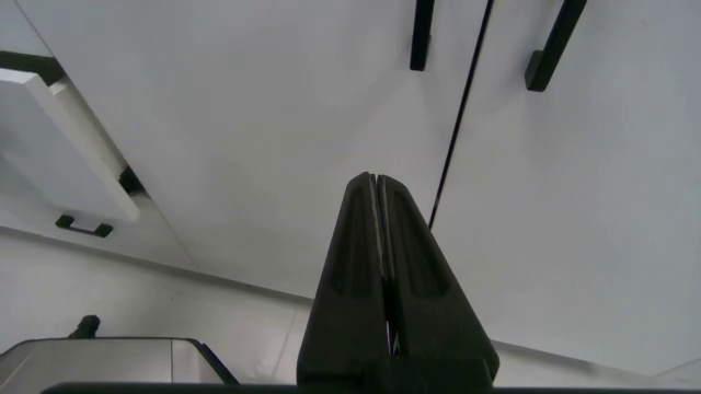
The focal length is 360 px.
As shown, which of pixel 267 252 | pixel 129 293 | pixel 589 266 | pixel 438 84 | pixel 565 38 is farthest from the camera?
pixel 129 293

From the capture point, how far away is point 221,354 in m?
0.649

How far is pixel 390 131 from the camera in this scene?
0.301m

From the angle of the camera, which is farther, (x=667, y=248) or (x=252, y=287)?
(x=252, y=287)

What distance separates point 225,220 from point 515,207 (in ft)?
1.152

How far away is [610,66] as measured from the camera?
8.71 inches

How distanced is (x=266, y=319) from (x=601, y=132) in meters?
0.614

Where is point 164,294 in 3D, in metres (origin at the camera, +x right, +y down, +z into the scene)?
(-0.367, 0.198, 0.709)

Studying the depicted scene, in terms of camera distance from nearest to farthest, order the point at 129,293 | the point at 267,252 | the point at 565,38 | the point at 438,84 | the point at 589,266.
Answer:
1. the point at 565,38
2. the point at 438,84
3. the point at 589,266
4. the point at 267,252
5. the point at 129,293

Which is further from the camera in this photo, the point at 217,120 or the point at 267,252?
the point at 267,252

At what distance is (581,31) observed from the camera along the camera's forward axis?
21.0cm

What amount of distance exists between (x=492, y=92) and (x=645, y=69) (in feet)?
0.291

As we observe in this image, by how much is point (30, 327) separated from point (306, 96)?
741mm

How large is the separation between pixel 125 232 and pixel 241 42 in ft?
1.543

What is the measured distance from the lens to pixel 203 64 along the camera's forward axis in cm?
29.1

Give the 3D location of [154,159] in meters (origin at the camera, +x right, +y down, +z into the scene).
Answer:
(-0.222, -0.042, 0.408)

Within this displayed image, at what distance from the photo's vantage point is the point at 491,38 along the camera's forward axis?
0.226m

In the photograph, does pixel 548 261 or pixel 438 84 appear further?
pixel 548 261

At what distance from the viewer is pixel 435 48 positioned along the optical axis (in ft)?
0.784

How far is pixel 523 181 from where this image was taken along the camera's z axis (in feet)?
1.014

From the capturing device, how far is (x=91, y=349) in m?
0.483

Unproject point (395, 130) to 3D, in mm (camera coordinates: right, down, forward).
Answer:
(40, -55, 299)

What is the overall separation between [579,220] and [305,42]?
289 millimetres
